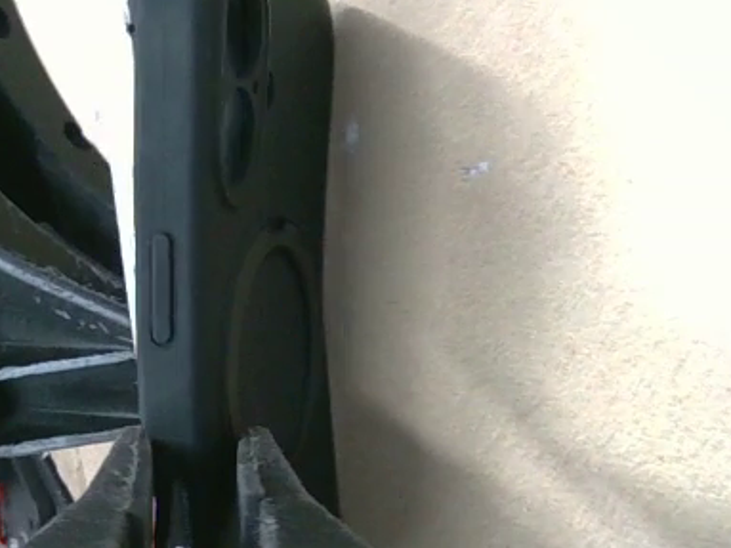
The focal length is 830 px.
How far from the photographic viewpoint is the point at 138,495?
0.341 feet

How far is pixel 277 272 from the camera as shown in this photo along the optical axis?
0.518 feet

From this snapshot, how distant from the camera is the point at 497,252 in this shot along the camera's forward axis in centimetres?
16.1

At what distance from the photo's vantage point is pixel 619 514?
0.14m

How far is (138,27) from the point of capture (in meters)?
0.12

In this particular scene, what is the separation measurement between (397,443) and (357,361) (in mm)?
21

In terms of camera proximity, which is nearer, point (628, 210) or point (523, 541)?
point (628, 210)

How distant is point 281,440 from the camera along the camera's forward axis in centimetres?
16.5

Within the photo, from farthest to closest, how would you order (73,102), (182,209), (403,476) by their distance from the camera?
(73,102) > (403,476) > (182,209)

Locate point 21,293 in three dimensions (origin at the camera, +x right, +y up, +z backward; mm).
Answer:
(-78, -4, -178)

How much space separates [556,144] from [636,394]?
1.70 inches

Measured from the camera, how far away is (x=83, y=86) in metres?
0.30

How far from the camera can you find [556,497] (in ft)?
0.51

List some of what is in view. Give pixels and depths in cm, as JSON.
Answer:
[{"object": "matte black phone case", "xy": [243, 172], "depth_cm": 14.1}]

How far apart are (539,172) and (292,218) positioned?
45 millimetres

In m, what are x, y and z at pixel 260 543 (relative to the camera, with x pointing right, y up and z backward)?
(-0.012, -0.030, -0.090)

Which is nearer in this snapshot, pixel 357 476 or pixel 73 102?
pixel 357 476

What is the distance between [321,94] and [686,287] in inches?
3.18
